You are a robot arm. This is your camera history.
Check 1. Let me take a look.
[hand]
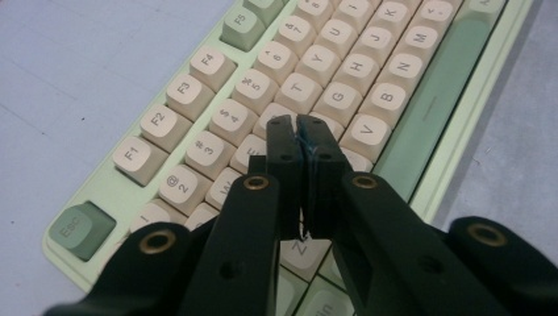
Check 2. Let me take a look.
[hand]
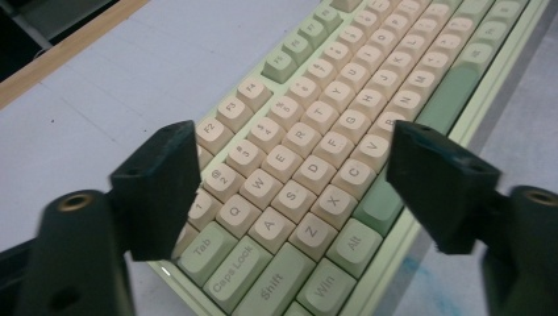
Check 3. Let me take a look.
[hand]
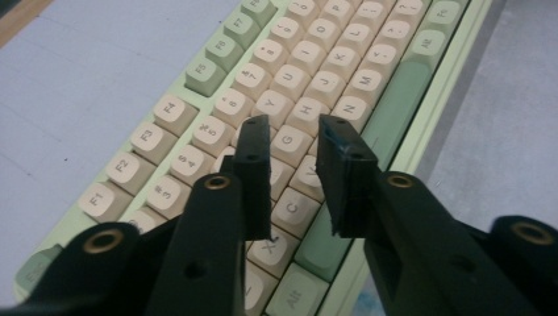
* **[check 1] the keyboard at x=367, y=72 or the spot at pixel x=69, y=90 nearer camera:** The keyboard at x=367, y=72
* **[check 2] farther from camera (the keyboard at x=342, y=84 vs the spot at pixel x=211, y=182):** The keyboard at x=342, y=84
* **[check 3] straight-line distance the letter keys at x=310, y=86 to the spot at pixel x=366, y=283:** 10.1 centimetres
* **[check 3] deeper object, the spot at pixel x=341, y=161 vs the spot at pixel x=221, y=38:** The spot at pixel x=221, y=38
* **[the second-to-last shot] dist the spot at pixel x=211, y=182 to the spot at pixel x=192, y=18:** 23.7 centimetres
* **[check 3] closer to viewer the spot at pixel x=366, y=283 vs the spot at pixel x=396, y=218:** The spot at pixel x=396, y=218
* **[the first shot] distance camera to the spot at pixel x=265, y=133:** 12.8 centimetres
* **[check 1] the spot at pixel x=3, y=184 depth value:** 17.7 centimetres
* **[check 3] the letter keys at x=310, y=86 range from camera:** 15.1 centimetres
